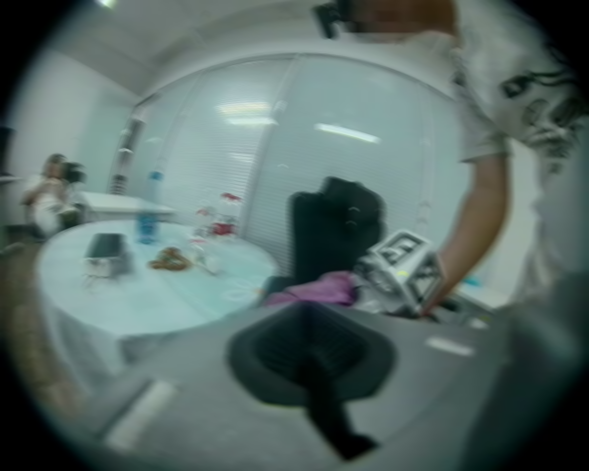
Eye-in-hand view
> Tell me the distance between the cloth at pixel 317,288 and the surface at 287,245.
~26 inches
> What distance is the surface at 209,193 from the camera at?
~22 inches
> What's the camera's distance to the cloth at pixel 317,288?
~7 inches
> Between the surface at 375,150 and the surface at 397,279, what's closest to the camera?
The surface at 397,279
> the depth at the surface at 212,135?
~34 inches
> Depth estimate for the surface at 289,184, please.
~32 inches
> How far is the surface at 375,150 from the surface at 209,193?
~38 inches
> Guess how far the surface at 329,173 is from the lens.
~31 inches
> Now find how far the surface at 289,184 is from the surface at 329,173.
~10 inches
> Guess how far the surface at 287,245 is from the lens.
~33 inches
